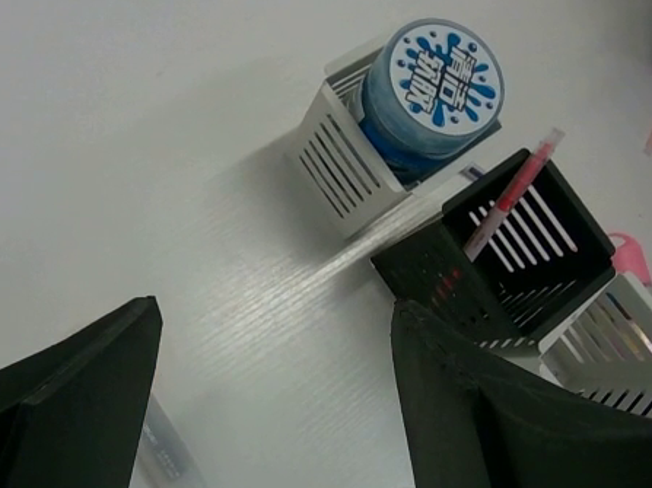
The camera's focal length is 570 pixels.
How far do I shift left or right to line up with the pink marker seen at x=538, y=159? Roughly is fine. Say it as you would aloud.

Right: fourteen centimetres.

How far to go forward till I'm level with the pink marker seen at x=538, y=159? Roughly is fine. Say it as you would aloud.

Fifteen centimetres.

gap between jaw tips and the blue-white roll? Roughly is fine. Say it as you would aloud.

Sixteen centimetres.

